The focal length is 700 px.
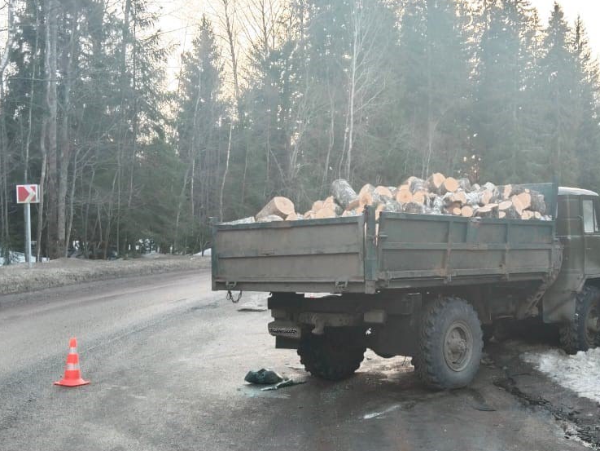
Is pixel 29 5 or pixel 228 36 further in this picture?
pixel 228 36

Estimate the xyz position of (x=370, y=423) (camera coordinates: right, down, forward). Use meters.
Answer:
(0.64, 1.81, 6.27)

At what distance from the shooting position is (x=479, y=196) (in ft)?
27.8

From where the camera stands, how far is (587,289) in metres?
9.57

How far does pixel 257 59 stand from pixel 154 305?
2406 cm

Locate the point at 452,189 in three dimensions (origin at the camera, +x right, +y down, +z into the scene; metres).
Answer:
(1.89, -0.44, 8.60)

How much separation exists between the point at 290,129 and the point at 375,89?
4.76 metres

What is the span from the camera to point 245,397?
7391mm

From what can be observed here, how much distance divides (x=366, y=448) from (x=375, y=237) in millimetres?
1981

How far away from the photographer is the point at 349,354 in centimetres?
826

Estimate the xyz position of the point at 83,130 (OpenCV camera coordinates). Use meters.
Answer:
(-8.77, -3.79, 30.22)

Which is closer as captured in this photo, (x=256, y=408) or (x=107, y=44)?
(x=256, y=408)

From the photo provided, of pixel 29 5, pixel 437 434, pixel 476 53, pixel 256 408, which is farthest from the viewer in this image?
pixel 476 53

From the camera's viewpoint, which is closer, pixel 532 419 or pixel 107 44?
pixel 532 419

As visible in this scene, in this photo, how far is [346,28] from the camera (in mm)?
35961

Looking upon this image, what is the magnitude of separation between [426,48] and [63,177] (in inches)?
911

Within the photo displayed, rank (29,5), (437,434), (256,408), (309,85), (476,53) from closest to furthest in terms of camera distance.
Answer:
(437,434)
(256,408)
(29,5)
(309,85)
(476,53)

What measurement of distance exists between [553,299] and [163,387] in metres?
5.27

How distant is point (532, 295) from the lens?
8.93 m

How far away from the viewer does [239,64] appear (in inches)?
1541

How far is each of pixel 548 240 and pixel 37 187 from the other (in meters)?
15.7

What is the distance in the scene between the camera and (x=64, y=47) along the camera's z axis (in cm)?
2919

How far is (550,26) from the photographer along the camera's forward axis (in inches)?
1833
